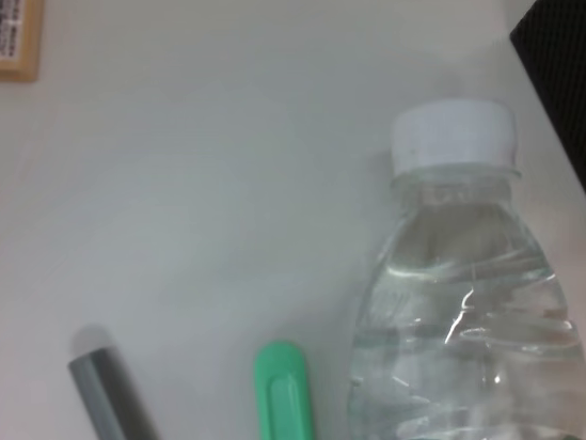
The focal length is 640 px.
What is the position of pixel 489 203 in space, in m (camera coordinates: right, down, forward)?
(0.054, -0.005, 0.179)

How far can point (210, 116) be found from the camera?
0.675ft

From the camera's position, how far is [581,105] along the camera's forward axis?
0.18m

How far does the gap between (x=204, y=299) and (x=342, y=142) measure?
0.214 feet

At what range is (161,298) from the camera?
19.7 cm

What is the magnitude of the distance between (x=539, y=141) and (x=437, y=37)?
46mm

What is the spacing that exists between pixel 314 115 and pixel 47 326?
0.10m

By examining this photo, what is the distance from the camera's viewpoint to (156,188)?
0.20 meters

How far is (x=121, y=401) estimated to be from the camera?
18.2 cm

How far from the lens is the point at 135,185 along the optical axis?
20.2 cm

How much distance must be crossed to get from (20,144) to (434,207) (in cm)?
12.8

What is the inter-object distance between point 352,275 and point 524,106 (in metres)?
0.08

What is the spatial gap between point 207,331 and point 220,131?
0.06 meters

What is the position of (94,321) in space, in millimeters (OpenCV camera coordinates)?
(-60, 31, 196)

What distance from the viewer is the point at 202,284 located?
0.20 metres

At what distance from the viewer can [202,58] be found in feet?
0.69

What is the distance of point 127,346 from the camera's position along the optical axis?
0.20m

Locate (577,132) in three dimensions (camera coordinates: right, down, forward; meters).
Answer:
(0.083, -0.025, 0.192)
